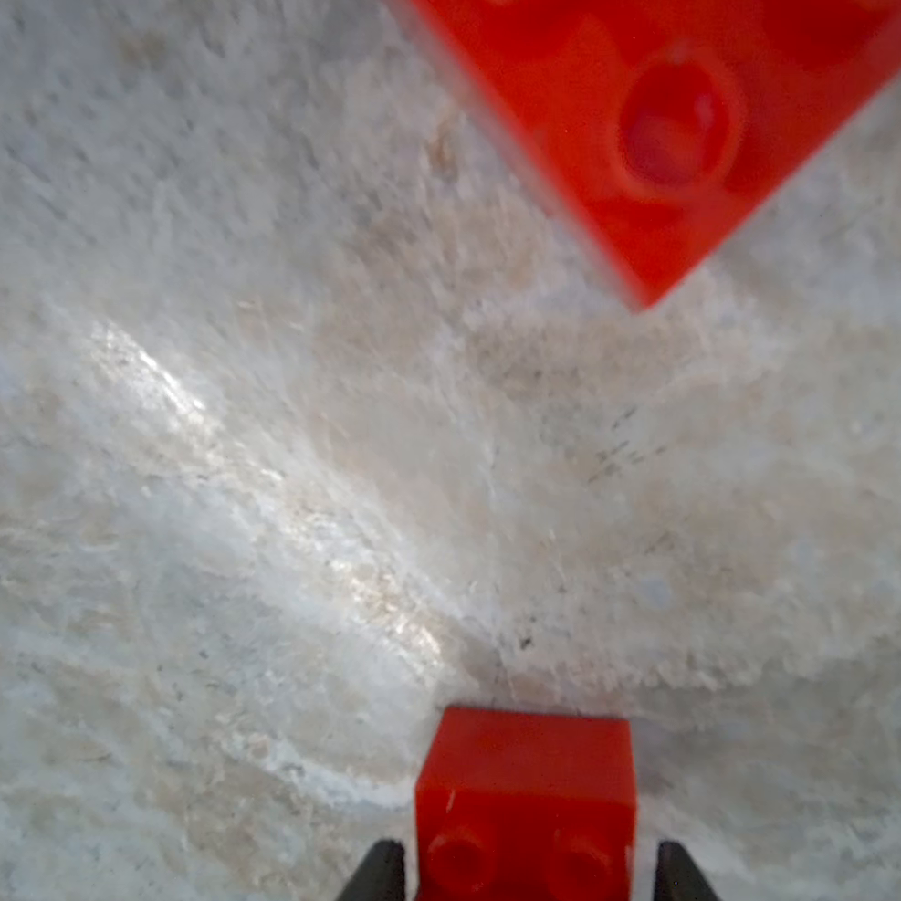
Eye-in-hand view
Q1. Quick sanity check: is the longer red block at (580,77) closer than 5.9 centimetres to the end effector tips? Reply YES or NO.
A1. NO

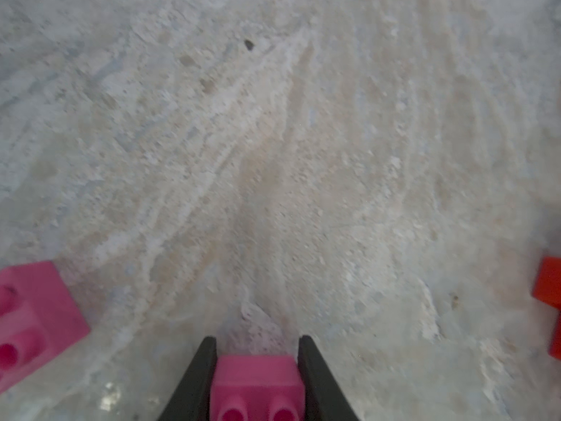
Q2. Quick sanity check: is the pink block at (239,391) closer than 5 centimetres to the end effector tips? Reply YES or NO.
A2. YES

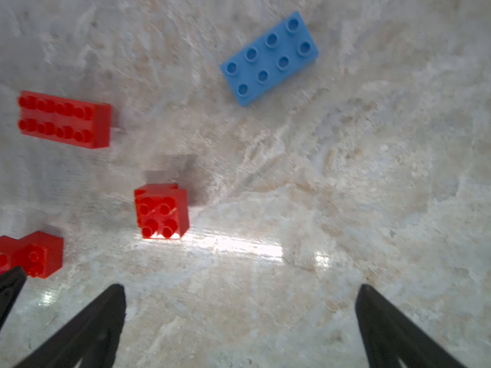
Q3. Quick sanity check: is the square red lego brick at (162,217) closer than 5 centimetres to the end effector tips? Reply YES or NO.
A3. NO

